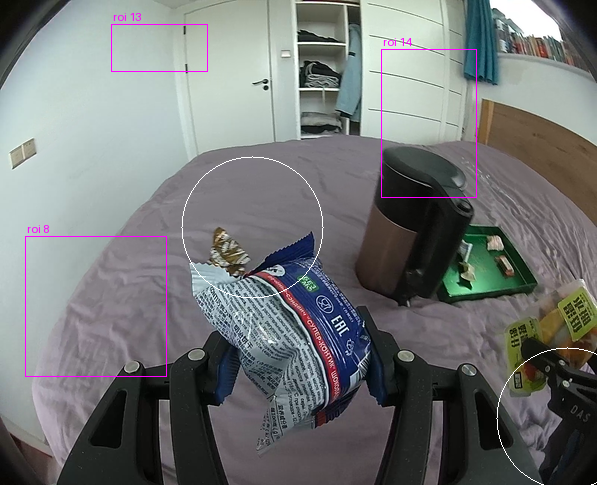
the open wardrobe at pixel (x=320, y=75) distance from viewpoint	1.26 metres
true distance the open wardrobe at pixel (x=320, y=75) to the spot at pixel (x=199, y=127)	1.28 metres
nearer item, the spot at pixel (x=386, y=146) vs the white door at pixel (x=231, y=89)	the spot at pixel (x=386, y=146)
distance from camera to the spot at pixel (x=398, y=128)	1.38 metres
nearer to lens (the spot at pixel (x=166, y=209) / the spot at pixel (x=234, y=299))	the spot at pixel (x=234, y=299)
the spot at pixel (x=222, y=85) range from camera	1.61 metres
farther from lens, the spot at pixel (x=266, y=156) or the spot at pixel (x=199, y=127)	the spot at pixel (x=199, y=127)
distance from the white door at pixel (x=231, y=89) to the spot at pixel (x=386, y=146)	1.52 metres
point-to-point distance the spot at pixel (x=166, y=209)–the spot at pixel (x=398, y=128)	1.56 metres
